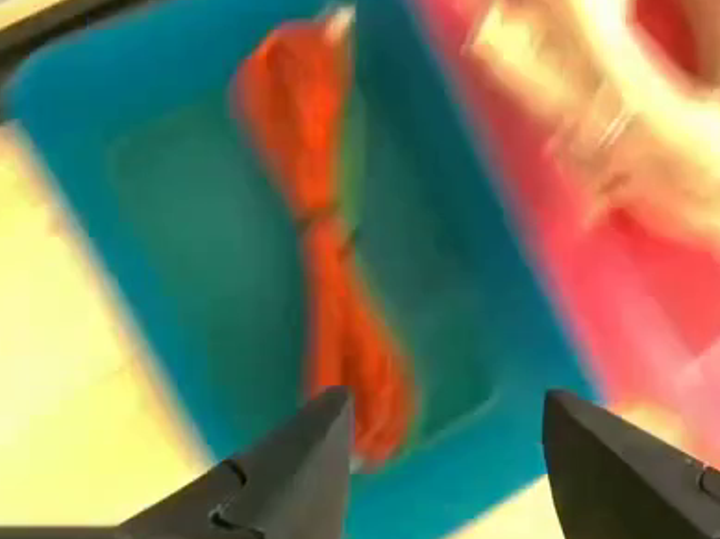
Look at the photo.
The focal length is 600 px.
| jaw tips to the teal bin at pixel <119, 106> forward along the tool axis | 12.5 cm |
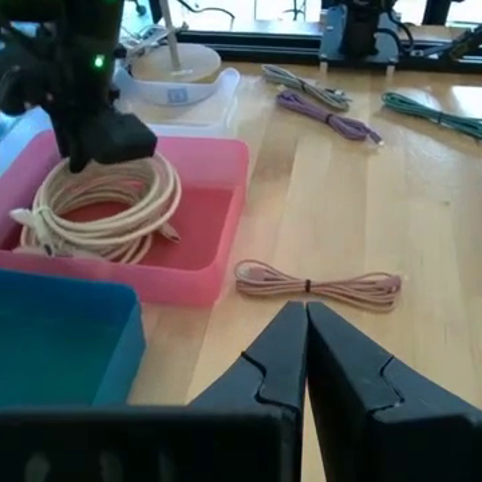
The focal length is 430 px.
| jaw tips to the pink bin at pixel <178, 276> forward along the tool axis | 24.4 cm |
